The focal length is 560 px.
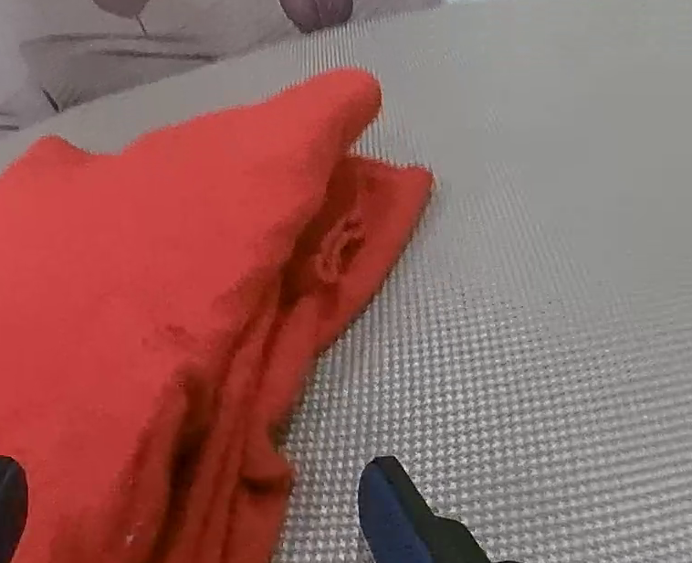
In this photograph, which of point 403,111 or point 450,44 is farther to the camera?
point 450,44

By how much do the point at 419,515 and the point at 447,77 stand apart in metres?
0.263

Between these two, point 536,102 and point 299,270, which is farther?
point 536,102

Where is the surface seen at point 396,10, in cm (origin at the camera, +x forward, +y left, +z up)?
(39.7, -4.9, 20.5)

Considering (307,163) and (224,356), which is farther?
(307,163)

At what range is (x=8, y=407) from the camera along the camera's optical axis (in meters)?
0.147

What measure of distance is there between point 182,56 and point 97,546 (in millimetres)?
417

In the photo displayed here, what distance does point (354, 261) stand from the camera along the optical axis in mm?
194

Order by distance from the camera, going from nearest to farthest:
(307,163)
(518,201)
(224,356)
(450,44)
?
(224,356), (307,163), (518,201), (450,44)

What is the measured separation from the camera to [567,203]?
0.206 meters

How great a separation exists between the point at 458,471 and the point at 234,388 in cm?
6.4

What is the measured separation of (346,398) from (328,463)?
0.022 m

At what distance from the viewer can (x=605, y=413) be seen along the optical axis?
0.469 ft

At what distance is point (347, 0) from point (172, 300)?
0.334 meters

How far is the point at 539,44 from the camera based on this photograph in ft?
1.001

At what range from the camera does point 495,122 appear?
256 mm

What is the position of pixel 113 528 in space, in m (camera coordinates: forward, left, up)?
(0.110, 0.050, -0.056)

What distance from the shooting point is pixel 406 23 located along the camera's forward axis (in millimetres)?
375

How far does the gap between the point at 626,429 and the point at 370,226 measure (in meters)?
0.112

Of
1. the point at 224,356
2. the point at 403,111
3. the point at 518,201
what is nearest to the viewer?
the point at 224,356

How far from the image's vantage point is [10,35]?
412 mm

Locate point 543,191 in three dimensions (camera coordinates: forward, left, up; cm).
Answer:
(21.4, -8.1, 3.6)

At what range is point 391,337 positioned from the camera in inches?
7.13
